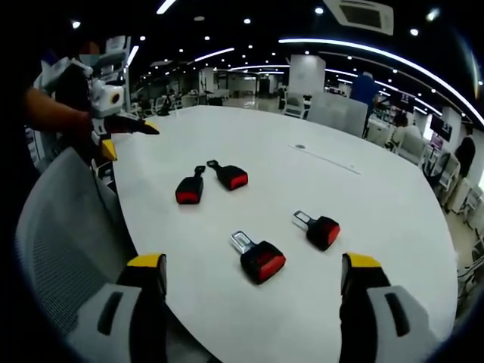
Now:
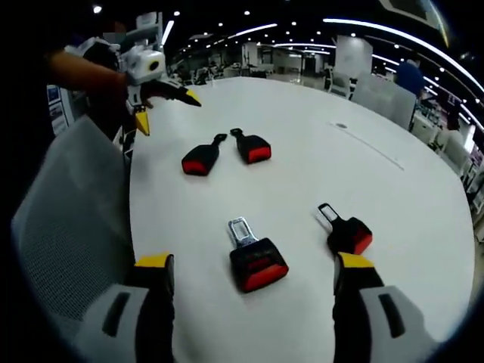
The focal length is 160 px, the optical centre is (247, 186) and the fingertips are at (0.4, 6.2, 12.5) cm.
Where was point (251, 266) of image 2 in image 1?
[259, 261]
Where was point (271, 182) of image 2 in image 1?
[253, 202]
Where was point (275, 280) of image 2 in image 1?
[278, 269]
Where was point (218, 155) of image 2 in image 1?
[203, 185]
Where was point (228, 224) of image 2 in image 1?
[231, 237]
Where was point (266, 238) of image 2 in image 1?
[263, 241]
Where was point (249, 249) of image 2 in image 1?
[254, 250]
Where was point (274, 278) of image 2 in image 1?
[278, 267]
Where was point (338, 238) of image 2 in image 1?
[314, 232]
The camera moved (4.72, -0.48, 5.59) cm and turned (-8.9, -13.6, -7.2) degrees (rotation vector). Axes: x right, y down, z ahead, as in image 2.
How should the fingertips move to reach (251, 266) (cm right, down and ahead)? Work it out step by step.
Match in image 1: (259, 261)
Lens distortion: small
Corrected for the turn = (259, 261) rotated by (8.9, 13.6, 7.2) degrees = (289, 238)
Parallax in x = 289 - 251 = 38 px
Pixels from centre = 289 - 247 = 42 px
Depth = (focal length * move right - pixels from centre * move ahead) / parallax = (160 * 4.72 - 42 * 5.59) / 38 = (755.2 - 234.78) / 38 = 520.42 / 38 = 13.7 cm
Right of the camera ≈ 0.4 cm
Down from the camera ≈ 7.5 cm
From the fingertips = (right, down, depth) - fingertips = (0.4, 7.5, 13.7) - (0.4, 6.2, 12.5) = (0.0, 1.3, 1.2) cm
Between the fingers? maybe
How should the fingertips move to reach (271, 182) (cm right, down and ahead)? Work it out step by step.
Match in image 1: (253, 202)
Lens distortion: small
Corrected for the turn = (253, 202) rotated by (8.9, 13.6, 7.2) degrees = (291, 180)
Parallax in x = 291 - 271 = 20 px
Pixels from centre = 291 - 247 = 44 px
Depth = (focal length * move right - pixels from centre * move ahead) / parallax = (160 * 4.72 - 44 * 5.59) / 20 = (755.2 - 245.96) / 20 = 509.24 / 20 = 25.5 cm
Right of the camera ≈ 4.0 cm
Down from the camera ≈ -0.6 cm
From the fingertips = (right, down, depth) - fingertips = (4.0, -0.6, 25.5) - (0.4, 6.2, 12.5) = (3.6, -6.8, 13.0) cm
Between the fingers? no
